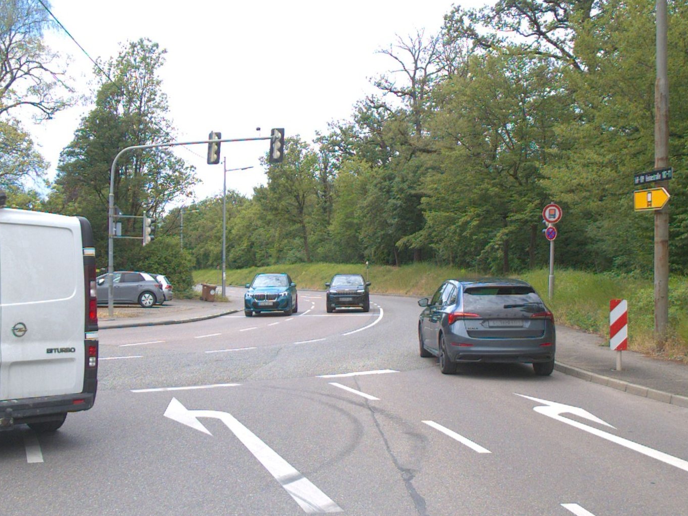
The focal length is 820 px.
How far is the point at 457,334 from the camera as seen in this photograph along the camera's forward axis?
1215cm

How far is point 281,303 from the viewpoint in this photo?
1239 inches

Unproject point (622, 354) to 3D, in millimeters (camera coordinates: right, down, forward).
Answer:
(4961, 1637, 14743)

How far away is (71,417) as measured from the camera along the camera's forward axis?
21.4 feet

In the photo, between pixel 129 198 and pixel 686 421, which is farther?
pixel 129 198

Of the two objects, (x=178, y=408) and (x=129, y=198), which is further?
(x=129, y=198)

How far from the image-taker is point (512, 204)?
146 feet

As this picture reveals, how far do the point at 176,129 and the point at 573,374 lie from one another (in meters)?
37.5

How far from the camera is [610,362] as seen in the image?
13390 millimetres

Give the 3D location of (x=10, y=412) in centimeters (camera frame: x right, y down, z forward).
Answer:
(-253, 112, 611)

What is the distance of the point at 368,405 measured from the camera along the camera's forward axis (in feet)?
30.6

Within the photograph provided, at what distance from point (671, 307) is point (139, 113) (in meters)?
36.8

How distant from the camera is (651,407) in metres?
9.88

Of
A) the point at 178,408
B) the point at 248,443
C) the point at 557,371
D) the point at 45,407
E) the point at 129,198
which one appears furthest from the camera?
the point at 129,198

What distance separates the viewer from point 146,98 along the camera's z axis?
44.7 meters

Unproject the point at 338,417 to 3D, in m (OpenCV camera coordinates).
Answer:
(-0.05, 1.58, 8.50)

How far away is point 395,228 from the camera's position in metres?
68.3

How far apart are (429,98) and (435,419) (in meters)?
50.6

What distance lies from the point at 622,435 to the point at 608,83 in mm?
16786

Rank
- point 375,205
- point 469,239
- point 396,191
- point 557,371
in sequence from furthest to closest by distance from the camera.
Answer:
point 375,205, point 396,191, point 469,239, point 557,371

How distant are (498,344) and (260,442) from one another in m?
5.52

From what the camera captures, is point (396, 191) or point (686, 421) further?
point (396, 191)

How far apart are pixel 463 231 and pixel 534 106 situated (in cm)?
733
